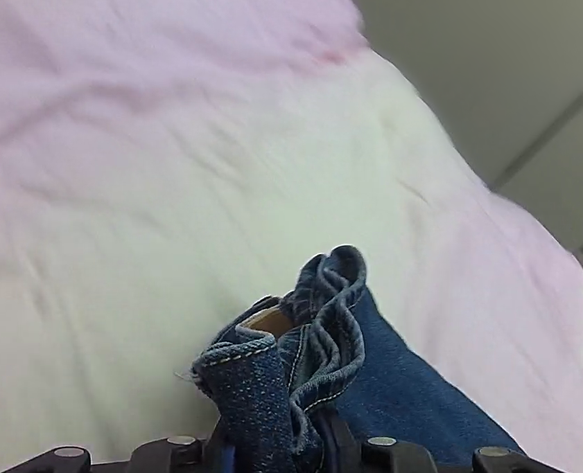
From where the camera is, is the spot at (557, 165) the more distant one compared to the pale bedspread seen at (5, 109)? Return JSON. {"value": true}
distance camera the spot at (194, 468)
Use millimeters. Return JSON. {"value_mm": 92}
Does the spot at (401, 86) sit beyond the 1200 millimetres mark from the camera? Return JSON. {"value": false}
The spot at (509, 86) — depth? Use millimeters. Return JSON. {"value_mm": 1549}
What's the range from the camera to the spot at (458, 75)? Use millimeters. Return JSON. {"value_mm": 1603}
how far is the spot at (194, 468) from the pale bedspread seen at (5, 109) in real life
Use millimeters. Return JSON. {"value_mm": 257}
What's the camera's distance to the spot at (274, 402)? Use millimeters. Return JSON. {"value_mm": 114}
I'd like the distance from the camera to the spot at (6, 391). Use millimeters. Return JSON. {"value_mm": 188}
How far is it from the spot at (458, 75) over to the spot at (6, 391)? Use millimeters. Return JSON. {"value_mm": 1685}
